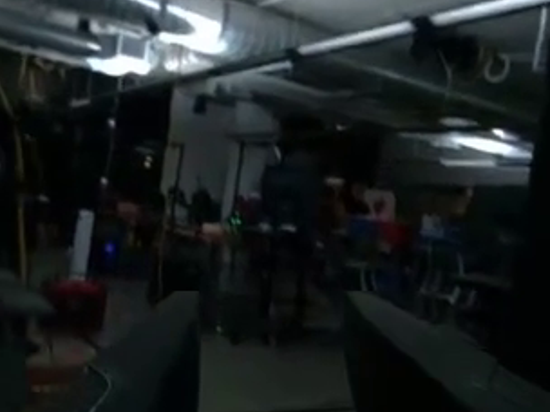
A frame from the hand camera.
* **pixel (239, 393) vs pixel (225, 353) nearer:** Pixel (239, 393)
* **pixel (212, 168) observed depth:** 5.89 metres
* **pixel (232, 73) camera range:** 5.38 metres
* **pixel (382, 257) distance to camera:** 5.68 metres
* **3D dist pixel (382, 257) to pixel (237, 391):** 2.45 metres
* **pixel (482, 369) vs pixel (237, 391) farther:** Pixel (237, 391)
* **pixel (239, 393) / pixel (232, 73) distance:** 2.95 metres
